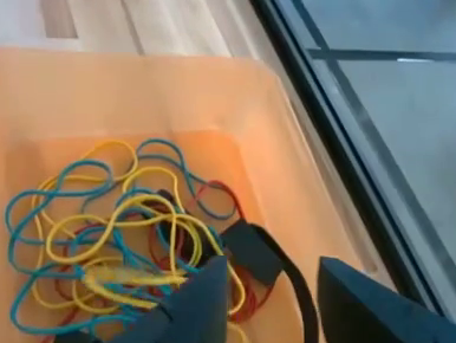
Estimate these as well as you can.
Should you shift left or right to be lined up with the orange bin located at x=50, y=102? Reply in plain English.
To bring the tool in line with the orange bin, nudge it left.
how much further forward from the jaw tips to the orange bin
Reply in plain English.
For the fingertips to be even with the orange bin, the arm must advance 15.0 centimeters.
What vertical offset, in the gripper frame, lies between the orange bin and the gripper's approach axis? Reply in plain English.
In the wrist view, the vertical jog that puts the tool tip in line with the orange bin is 3.5 centimeters up.
